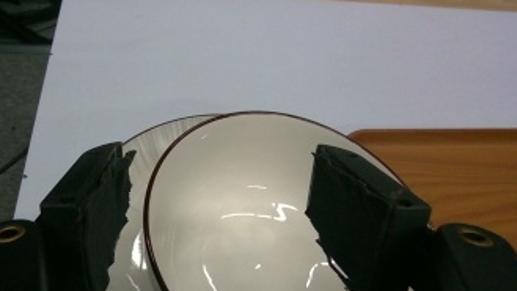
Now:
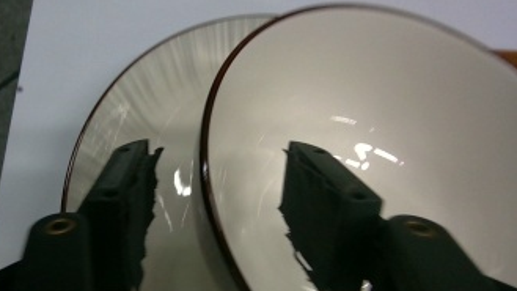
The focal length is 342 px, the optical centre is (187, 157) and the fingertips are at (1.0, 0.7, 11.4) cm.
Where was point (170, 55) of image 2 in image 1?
[138, 147]
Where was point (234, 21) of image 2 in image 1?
[186, 120]
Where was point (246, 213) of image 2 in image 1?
[192, 267]
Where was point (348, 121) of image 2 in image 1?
[266, 188]
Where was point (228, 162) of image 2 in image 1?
[175, 227]
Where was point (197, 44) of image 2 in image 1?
[158, 138]
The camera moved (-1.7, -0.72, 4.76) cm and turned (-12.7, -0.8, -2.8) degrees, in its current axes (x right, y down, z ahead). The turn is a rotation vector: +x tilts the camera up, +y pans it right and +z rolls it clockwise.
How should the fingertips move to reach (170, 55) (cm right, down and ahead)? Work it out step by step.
Same point in image 1: (138, 147)
Lens distortion: small
Corrected for the turn = (138, 147) rotated by (12.7, 0.8, 2.8) degrees = (144, 67)
Disparity in x = 144 - 170 = -26 px
Pixels from centre = 144 - 187 = -43 px
Depth = (focal length · move right - pixels from centre · move ahead) / disparity = (342 · (-1.7) - (-43) · 4.76) / (-26) = (-581.4 - (-204.68)) / (-26) = -376.72 / (-26) = 14.5 cm
Right of the camera = (x - centre x) · depth / focal length = (170 - 187) · 14.5 / 342 = -0.7 cm
Down from the camera = (y - centre y) · depth / focal length = (55 - 157) · 14.5 / 342 = -4.3 cm
From the fingertips = (right, down, depth) - fingertips = (-0.7, -4.3, 14.5) - (1.0, 0.7, 11.4) = (-1.7, -5.0, 3.1) cm
If I closed now, would that point be between the fingertips? no
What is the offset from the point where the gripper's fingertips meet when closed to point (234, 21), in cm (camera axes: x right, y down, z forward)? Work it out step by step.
Same point in image 1: (186, 120)
Lens distortion: small
Corrected for the turn = (186, 120) rotated by (12.7, 0.8, 2.8) degrees = (195, 40)
Disparity in x = 195 - 234 = -39 px
Pixels from centre = 195 - 187 = 8 px
Depth = (focal length · move right - pixels from centre · move ahead) / disparity = (342 · (-1.7) - 8 · 4.76) / (-39) = (-581.4 - 38.08) / (-39) = -619.48 / (-39) = 15.9 cm
Right of the camera = (x - centre x) · depth / focal length = (234 - 187) · 15.9 / 342 = 2.2 cm
Down from the camera = (y - centre y) · depth / focal length = (21 - 157) · 15.9 / 342 = -6.3 cm
From the fingertips = (right, down, depth) - fingertips = (2.2, -6.3, 15.9) - (1.0, 0.7, 11.4) = (1.2, -7.0, 4.5) cm
If I closed now, would that point be between the fingertips? no
